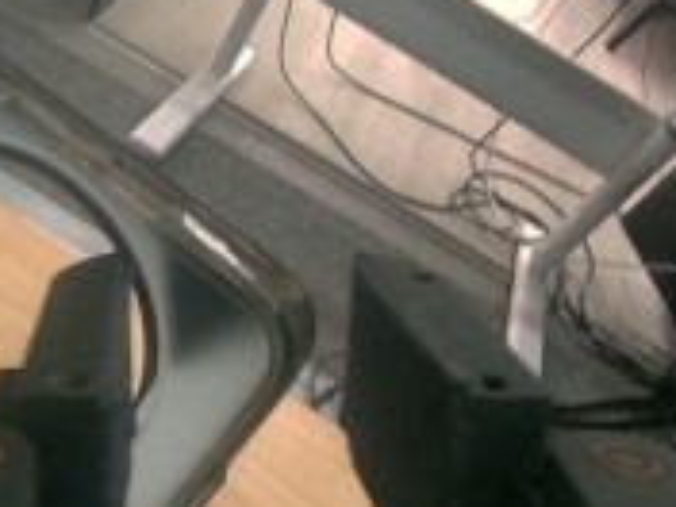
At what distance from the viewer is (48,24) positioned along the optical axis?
60.98 inches

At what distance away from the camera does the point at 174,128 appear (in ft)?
4.803

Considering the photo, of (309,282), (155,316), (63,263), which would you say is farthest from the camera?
(309,282)

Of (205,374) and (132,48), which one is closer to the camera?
(205,374)

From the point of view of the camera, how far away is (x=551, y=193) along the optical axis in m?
2.082

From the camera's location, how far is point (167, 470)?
0.347ft

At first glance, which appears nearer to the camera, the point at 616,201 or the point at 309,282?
the point at 309,282

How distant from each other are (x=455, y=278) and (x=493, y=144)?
0.570 metres

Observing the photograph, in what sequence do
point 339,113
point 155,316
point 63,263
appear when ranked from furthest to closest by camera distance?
point 339,113 > point 63,263 > point 155,316

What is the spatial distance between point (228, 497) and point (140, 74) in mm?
1407

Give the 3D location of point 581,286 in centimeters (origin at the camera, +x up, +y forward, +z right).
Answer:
(-6.9, 183.6, 48.1)

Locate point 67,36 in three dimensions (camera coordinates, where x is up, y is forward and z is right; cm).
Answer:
(42.1, 155.4, -52.0)

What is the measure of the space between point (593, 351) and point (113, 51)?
1086 millimetres

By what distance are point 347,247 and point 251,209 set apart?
19.2 centimetres

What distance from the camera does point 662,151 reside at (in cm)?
158.8

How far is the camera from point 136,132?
1.410 meters

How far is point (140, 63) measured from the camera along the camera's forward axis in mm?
1616

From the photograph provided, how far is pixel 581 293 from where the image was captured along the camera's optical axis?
71.69 inches

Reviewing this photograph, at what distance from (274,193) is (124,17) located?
53.1 centimetres

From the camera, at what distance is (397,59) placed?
214.9 cm

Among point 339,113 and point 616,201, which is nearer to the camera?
point 616,201

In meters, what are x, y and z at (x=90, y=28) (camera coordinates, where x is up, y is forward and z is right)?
(0.448, 1.607, -0.490)

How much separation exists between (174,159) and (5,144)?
53.98 inches
